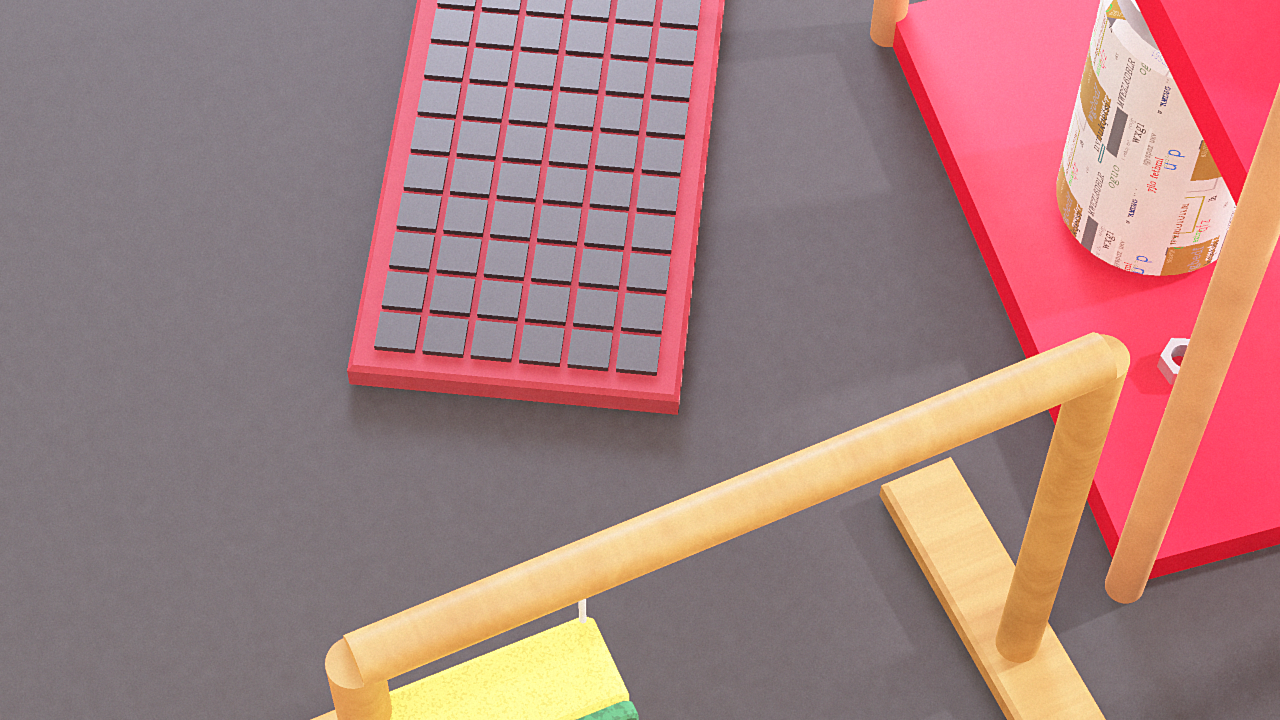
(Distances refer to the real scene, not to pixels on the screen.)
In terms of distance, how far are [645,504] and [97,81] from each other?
12.10 inches

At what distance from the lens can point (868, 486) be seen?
3.337 ft

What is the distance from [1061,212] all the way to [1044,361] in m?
0.279

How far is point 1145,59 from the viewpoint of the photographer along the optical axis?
94.0 cm

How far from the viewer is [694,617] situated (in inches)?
38.91

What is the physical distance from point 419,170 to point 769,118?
0.493ft

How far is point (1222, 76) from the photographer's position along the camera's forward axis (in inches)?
31.58

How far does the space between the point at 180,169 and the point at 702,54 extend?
0.223m

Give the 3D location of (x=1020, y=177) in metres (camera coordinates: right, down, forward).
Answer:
(0.155, -0.074, 1.072)

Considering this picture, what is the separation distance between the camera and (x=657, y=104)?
109.0 centimetres

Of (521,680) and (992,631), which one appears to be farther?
(992,631)

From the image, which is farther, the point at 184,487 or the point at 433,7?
the point at 433,7

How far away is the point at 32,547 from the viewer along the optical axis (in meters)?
1.002

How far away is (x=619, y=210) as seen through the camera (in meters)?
1.066

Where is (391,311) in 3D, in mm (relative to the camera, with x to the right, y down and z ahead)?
(-98, -19, 1041)

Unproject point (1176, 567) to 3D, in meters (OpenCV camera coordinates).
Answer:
(0.203, 0.078, 0.995)

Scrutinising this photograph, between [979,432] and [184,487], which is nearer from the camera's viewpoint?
[979,432]

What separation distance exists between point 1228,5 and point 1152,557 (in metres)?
0.233

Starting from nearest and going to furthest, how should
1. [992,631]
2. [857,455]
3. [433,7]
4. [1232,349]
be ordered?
[857,455], [1232,349], [992,631], [433,7]

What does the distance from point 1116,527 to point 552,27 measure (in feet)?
1.049

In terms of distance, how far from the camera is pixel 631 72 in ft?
3.603

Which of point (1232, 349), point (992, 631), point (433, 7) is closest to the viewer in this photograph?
point (1232, 349)

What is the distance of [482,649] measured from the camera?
3.219ft
